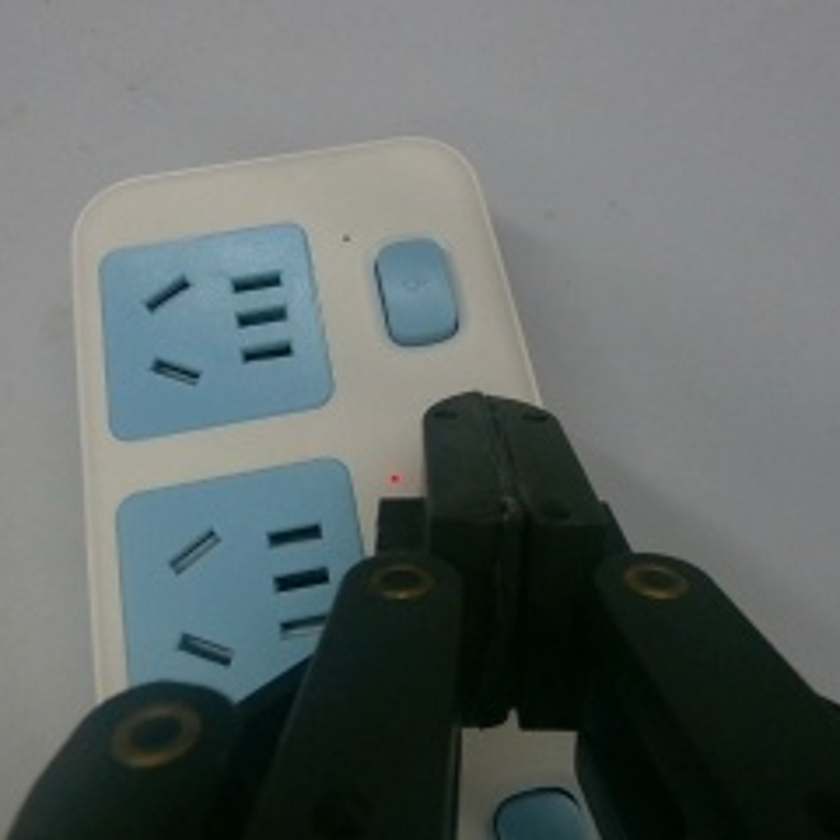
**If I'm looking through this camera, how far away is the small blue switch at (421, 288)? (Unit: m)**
0.123

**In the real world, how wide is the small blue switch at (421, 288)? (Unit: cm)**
1.1

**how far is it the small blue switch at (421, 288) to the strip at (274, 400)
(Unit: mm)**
30

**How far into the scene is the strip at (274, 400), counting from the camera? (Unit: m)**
0.117

